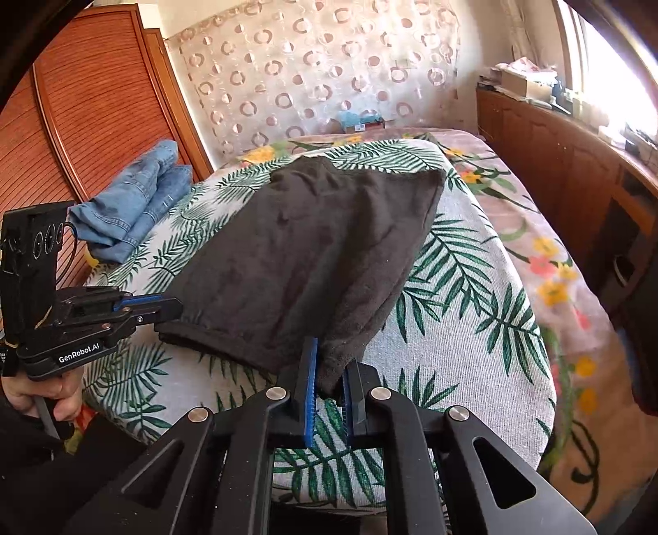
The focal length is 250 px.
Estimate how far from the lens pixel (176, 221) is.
About 0.369m.

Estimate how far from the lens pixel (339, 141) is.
About 1.260m.

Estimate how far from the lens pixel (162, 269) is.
About 0.279m.

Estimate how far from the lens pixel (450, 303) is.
About 0.152m.

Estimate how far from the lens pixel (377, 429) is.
About 0.068m.

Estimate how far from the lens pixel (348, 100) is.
About 1.637m.

